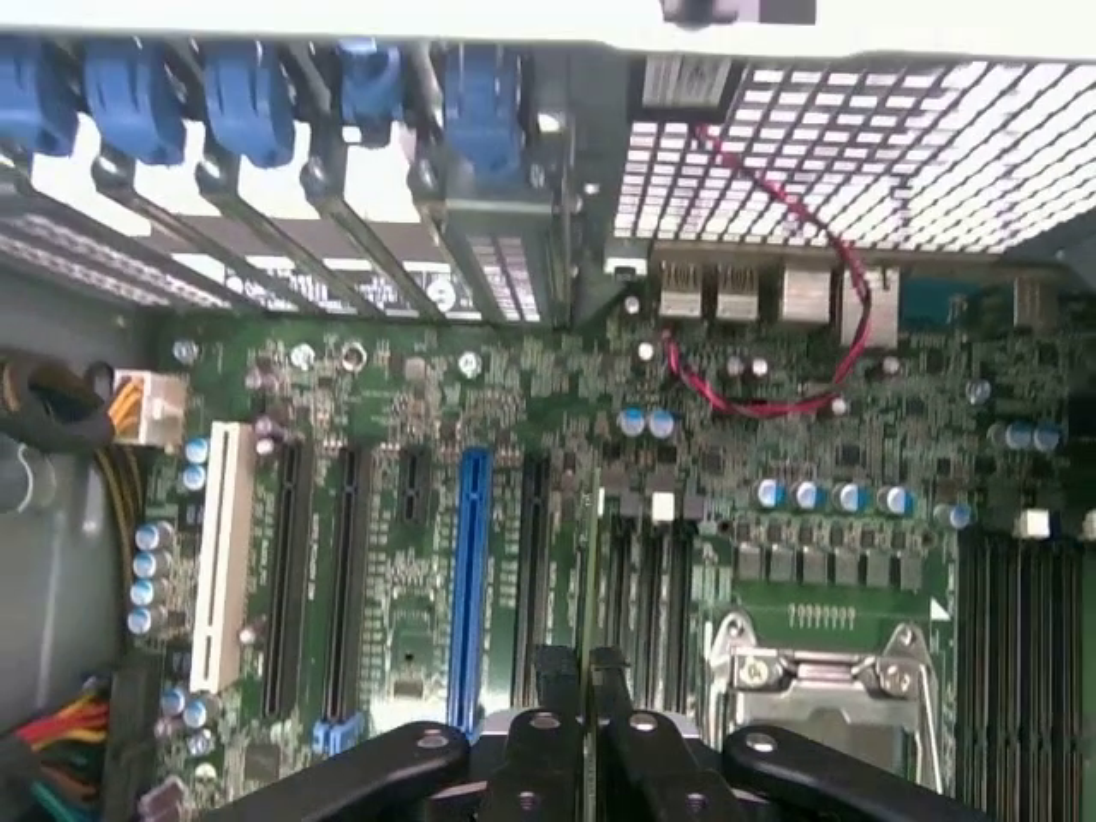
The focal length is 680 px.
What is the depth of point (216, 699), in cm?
22.8
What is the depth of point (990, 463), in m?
0.23
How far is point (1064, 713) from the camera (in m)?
0.22
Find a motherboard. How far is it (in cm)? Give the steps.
Position in the image: (398, 506)
Edges: (138, 540), (1075, 549)
Span in pixels = sqrt((1075 - 138)^2 + (549 - 540)^2) = 937 px
Real span: about 30.6 cm
Depth = focal length * real span / span in pixels = 680 * 30.6 / 937 = 22.2 cm
